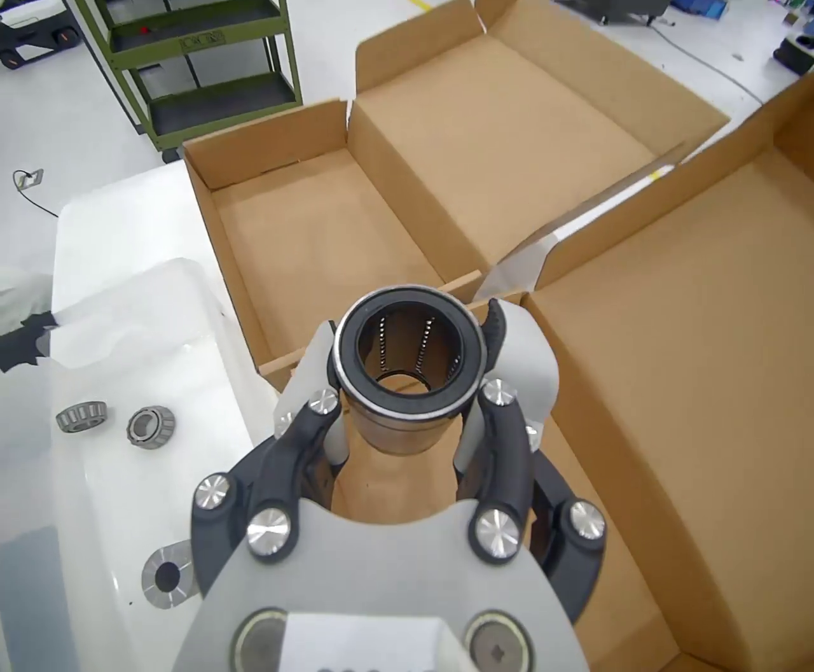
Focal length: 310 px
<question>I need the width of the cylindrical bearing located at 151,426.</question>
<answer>Roughly 4 centimetres</answer>
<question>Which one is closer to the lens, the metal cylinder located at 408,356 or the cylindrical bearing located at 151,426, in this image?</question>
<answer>The metal cylinder</answer>
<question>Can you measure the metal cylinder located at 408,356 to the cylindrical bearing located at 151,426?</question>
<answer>Roughly 28 centimetres</answer>
